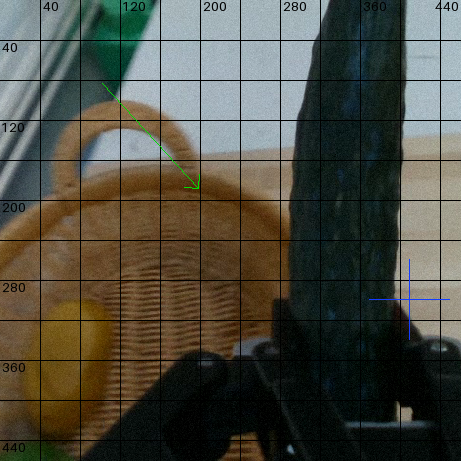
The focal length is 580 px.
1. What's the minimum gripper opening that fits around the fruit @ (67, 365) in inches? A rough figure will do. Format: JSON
{"answer_in": 2}
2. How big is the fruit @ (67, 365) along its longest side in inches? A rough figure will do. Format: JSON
{"answer_in": 3}
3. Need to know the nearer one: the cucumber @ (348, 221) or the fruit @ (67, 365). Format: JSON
{"answer": "cucumber"}
